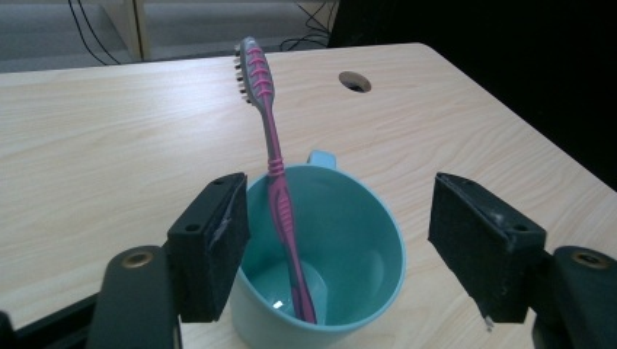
- The surface at (531, 198) closer than the surface at (530, 319)?
- nope
- How far away from the viewer does the surface at (170, 86) sit in metres?
- It's about 0.340m away.
- Let me know whether the surface at (584, 138) is farther from the camera than 0.9m.
- nope
- How far into the scene is the surface at (85, 55), counting from the camera in metres?
- It's about 1.255m away.
